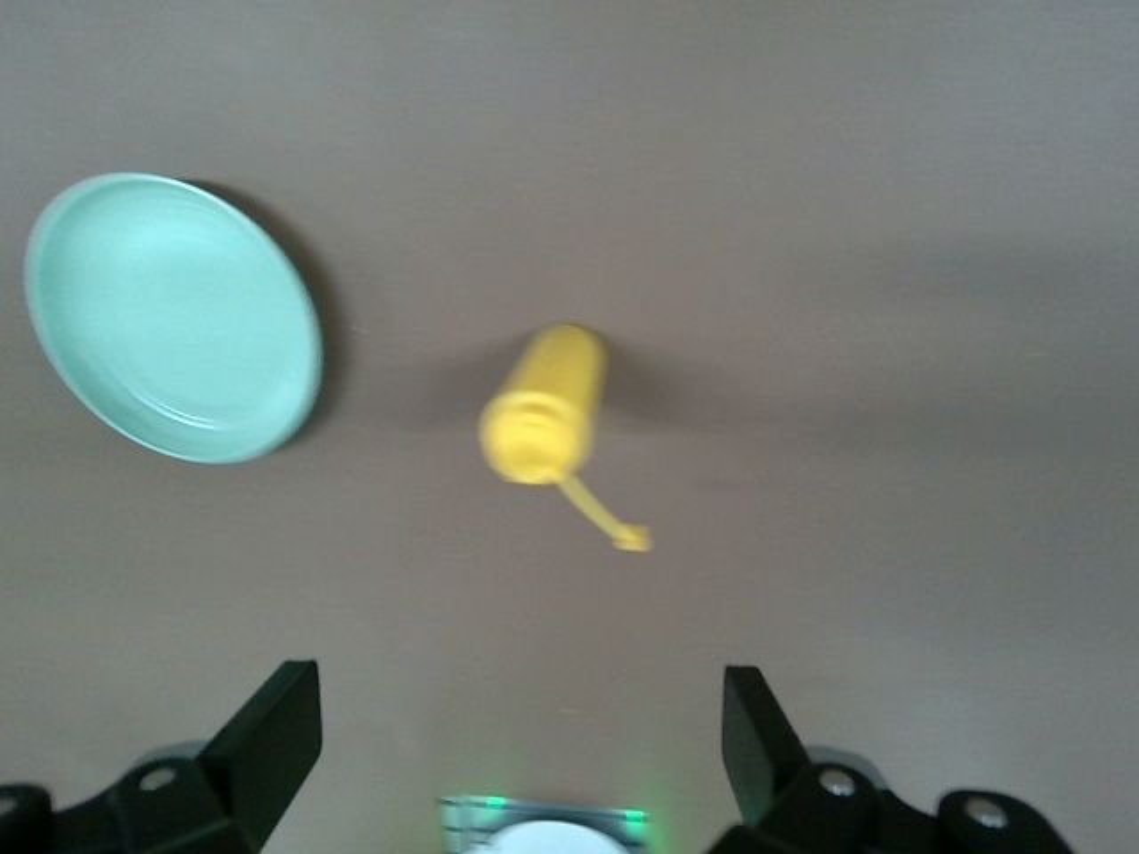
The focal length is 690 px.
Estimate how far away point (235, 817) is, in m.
0.113
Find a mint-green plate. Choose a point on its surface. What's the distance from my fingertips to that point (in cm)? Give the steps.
Where the fingertips would meet: pixel (528, 680), depth ~ 16.4 cm
Mint-green plate: pixel (175, 319), depth ~ 47.7 cm
Ahead = object depth - fingertip depth = 47.7 - 16.4 = 31.3 cm
Right of the fingertips ~ -26.7 cm
Down from the fingertips ~ -13.7 cm
Straight-line distance = sqrt(ahead**2 + right**2 + down**2) = sqrt(31.3**2 + (-26.7)**2 + (-13.7)**2) = 43.4 cm
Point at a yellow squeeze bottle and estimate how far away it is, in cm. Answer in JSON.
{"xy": [536, 427], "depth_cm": 32.5}
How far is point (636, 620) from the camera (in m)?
0.548
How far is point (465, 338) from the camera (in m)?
0.466
